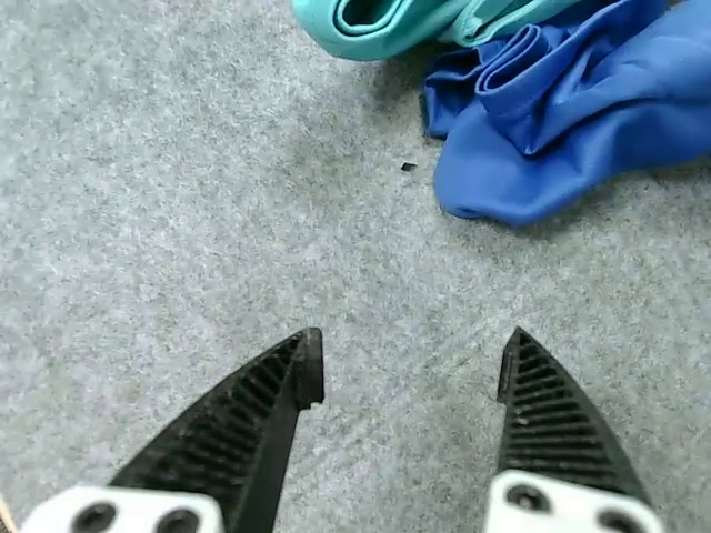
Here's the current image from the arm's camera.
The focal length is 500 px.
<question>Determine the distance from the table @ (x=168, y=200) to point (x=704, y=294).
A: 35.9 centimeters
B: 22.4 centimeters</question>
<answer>B: 22.4 centimeters</answer>
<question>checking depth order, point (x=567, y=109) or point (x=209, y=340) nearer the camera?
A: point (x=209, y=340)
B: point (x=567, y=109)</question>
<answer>B: point (x=567, y=109)</answer>
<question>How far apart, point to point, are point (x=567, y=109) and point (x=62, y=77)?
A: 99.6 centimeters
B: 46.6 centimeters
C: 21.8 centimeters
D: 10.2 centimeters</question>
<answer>C: 21.8 centimeters</answer>
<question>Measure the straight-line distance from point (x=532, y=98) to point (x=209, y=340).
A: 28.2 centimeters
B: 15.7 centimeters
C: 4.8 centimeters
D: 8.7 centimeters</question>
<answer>B: 15.7 centimeters</answer>
